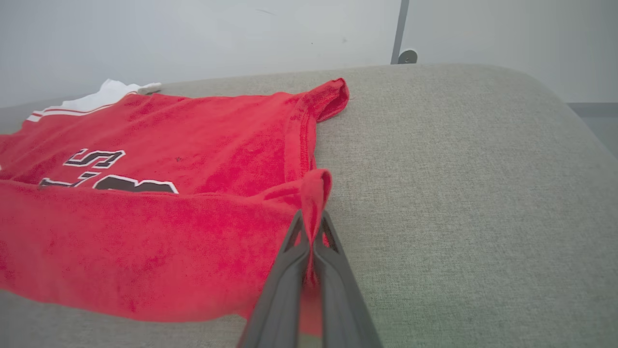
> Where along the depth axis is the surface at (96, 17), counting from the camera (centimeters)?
approximately 42.0cm
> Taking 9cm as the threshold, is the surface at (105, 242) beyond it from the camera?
yes
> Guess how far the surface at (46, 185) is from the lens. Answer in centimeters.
approximately 20.6cm
